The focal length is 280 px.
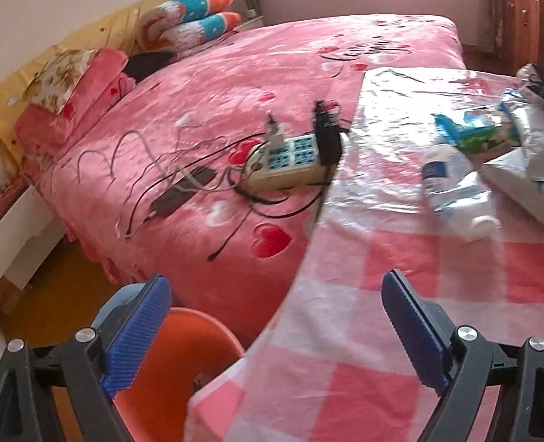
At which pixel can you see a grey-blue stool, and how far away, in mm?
[116, 297], 381 mm

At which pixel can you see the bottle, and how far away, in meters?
[455,188], 0.196 meters

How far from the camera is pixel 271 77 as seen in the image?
800 mm

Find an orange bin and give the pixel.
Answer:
(169, 395)

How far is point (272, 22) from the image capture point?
240.2 centimetres

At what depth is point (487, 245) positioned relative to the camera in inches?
6.79

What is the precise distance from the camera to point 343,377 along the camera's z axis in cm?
15.1

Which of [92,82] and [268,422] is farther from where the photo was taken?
[92,82]

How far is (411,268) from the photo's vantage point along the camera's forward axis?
0.18 metres

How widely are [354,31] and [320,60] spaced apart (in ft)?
1.48

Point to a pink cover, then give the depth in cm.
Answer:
(234, 119), 67.3 cm

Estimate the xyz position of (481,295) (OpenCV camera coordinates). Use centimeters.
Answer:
(14.4, 5.5, 15.2)

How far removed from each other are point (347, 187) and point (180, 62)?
64.64 inches

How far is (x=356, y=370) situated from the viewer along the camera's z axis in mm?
151

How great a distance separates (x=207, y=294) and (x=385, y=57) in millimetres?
772

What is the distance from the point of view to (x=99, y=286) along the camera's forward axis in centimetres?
106.6

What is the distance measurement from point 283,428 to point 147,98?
133.7 centimetres

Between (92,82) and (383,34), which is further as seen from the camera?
(92,82)

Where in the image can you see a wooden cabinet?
(542, 13)

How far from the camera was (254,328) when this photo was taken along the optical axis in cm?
33.4

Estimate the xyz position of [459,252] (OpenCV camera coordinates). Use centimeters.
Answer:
(14.1, 2.6, 17.9)

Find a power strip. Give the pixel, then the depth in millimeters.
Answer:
(294, 165), 426 millimeters

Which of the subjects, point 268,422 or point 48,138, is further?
point 48,138
